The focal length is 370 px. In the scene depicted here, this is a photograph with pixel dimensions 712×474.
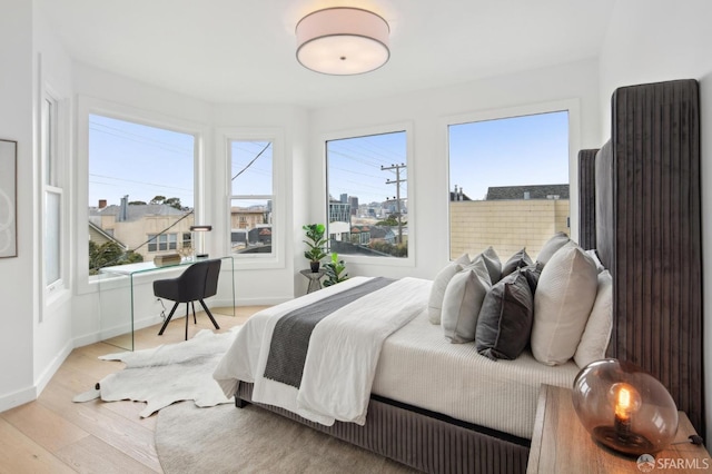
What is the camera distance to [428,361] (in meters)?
1.70

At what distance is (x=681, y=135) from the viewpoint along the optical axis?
3.95ft

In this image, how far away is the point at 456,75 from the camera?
3863 mm

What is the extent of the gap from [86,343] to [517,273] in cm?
387

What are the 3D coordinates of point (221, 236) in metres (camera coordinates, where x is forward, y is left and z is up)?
(4.74, 1.72, 0.01)

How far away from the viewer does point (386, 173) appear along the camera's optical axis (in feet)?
15.3

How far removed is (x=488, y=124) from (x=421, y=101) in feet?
2.71

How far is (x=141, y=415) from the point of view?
7.39 feet

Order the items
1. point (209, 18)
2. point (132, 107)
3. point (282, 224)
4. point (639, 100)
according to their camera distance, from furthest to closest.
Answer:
point (282, 224), point (132, 107), point (209, 18), point (639, 100)

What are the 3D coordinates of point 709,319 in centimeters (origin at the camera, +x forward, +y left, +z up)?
(115, -110, -26)

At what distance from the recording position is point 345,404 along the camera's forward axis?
1805 millimetres

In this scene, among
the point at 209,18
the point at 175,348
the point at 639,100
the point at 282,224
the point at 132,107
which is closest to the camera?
the point at 639,100

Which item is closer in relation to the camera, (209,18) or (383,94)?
(209,18)

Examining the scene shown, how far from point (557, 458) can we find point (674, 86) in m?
1.23

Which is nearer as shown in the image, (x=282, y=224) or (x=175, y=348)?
(x=175, y=348)

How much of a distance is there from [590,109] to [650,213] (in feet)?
9.30

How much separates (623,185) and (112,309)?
14.0 feet

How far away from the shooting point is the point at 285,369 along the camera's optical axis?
2027mm

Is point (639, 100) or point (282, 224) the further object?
point (282, 224)

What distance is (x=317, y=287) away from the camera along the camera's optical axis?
494cm

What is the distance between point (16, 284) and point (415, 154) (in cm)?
376

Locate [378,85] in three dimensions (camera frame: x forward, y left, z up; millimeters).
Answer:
(4141, -255, 1698)

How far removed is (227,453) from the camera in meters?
1.90
